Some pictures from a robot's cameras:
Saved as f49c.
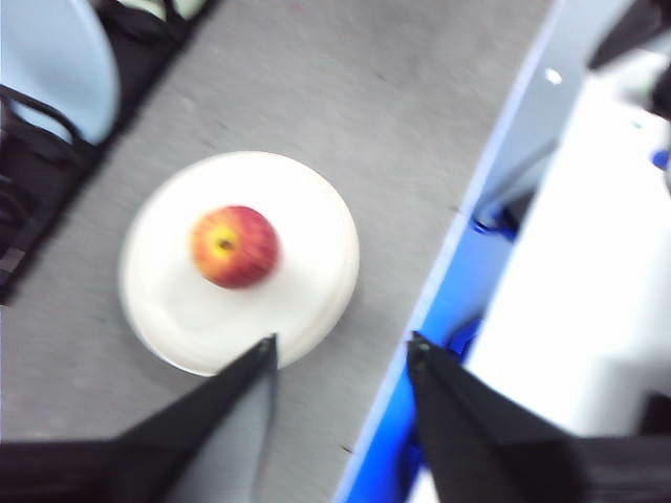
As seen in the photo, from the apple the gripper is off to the right.
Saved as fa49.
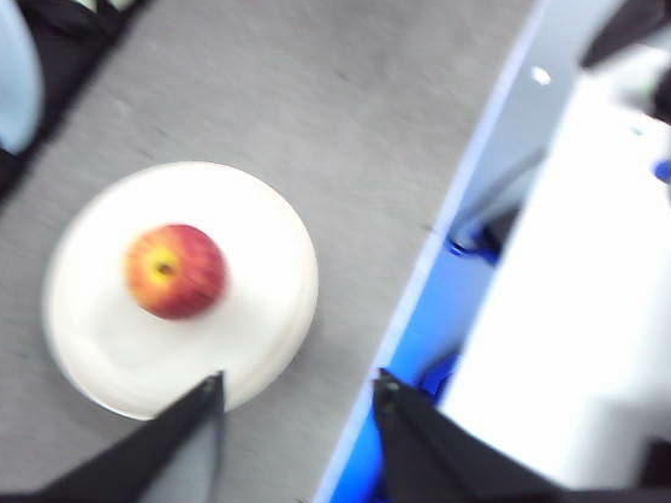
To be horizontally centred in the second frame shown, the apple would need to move right.
